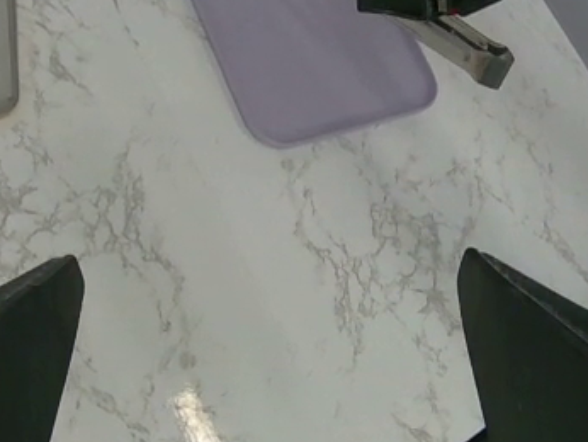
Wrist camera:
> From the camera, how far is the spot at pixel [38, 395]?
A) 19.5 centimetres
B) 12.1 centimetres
B) 12.1 centimetres
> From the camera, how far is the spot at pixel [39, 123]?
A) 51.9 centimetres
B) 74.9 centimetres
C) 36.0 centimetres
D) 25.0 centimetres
A) 51.9 centimetres
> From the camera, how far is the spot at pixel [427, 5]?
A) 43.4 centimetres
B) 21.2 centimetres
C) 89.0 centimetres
A) 43.4 centimetres
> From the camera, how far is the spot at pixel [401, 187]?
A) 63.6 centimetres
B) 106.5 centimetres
A) 63.6 centimetres
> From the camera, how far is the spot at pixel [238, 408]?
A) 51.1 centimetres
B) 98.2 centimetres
A) 51.1 centimetres
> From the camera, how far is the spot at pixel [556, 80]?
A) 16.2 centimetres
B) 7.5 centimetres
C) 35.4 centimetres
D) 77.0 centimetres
D) 77.0 centimetres
